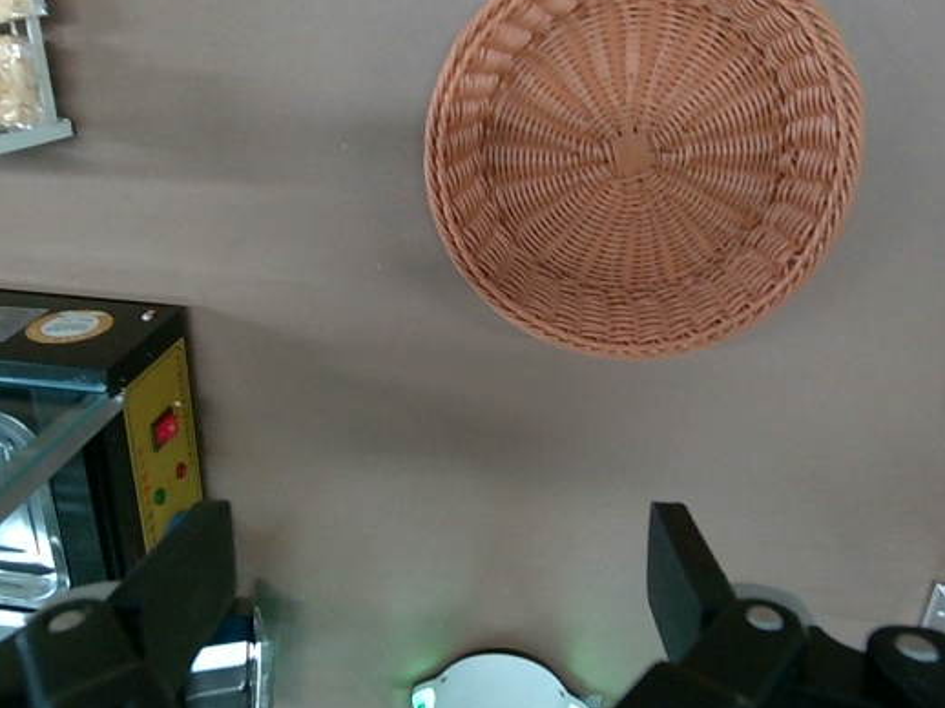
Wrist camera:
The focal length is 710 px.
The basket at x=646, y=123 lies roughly 401 mm from the fingertips.
